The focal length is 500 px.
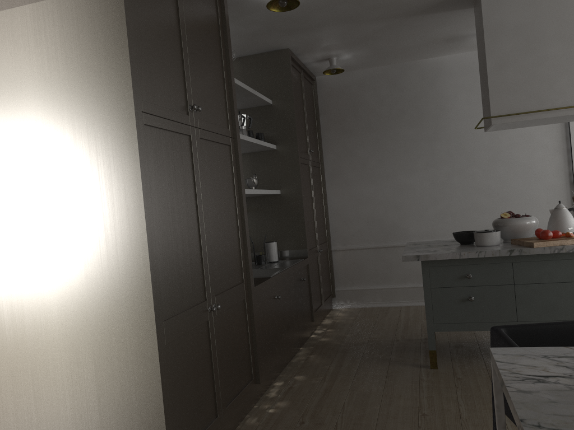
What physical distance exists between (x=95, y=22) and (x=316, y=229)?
3074 millimetres

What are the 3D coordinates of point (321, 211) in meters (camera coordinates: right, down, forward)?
(0.34, -0.04, 4.91)

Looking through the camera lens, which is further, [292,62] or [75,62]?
[292,62]

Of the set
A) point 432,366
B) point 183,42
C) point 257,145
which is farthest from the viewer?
point 257,145

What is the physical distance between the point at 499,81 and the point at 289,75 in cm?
164

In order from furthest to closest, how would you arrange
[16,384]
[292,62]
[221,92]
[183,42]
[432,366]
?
[292,62] > [432,366] > [221,92] > [183,42] > [16,384]

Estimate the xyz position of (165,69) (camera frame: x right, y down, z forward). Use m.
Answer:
(-0.51, -0.61, 2.07)

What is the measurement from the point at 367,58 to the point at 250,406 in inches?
128

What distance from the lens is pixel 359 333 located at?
13.3 ft

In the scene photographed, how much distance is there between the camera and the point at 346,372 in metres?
3.16

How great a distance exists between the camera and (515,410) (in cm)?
112

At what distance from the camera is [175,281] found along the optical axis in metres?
2.01

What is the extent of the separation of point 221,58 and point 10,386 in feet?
6.06

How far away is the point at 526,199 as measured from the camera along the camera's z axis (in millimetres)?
4589

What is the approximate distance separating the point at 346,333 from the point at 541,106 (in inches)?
87.1

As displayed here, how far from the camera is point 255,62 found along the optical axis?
163 inches

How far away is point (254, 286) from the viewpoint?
2807 millimetres

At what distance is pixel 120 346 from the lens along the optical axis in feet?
6.00

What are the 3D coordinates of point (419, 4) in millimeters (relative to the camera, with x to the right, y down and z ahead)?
(901, -1437, 3393)

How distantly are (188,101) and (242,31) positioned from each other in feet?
5.15

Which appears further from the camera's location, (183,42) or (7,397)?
(183,42)

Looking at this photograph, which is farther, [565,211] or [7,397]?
[565,211]

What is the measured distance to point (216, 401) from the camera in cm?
226
